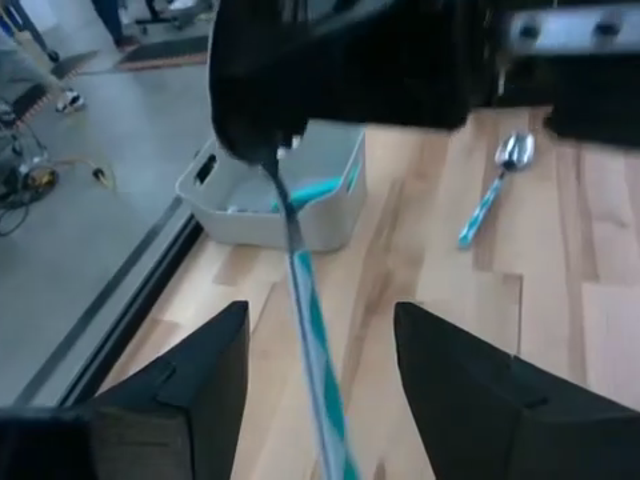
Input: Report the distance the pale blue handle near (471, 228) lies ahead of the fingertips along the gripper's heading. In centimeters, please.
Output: It's 30.9 cm.
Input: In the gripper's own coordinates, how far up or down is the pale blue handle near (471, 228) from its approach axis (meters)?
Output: Move the gripper 0.075 m down.
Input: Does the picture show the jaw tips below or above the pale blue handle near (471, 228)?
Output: In the picture, the jaw tips are below the pale blue handle near (471, 228).
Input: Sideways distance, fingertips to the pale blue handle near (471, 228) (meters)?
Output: Approximately 0.174 m to the right.
